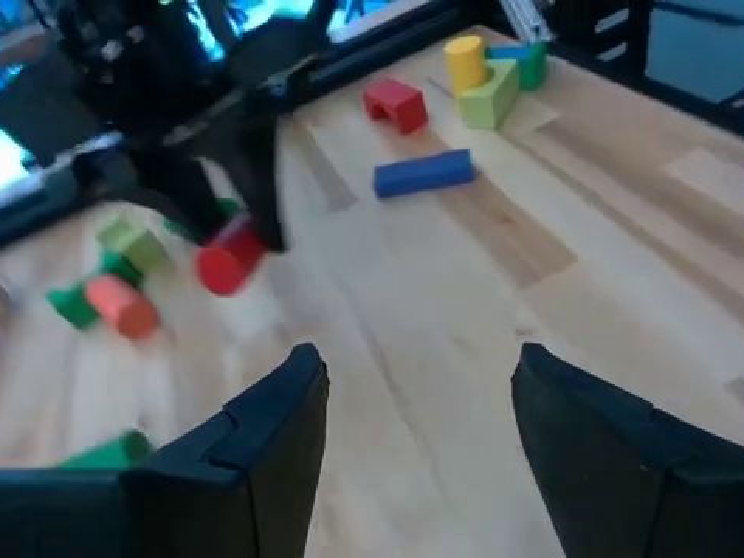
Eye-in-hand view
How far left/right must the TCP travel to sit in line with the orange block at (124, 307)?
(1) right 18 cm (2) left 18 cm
(2) left 18 cm
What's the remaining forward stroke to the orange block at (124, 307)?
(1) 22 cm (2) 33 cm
(1) 22 cm
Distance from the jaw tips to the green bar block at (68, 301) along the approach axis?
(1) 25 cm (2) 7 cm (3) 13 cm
(1) 25 cm
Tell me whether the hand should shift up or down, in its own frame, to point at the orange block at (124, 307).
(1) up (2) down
(2) down
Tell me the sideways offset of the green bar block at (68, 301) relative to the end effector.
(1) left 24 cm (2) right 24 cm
(1) left 24 cm
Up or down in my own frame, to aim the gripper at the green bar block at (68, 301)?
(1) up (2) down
(2) down
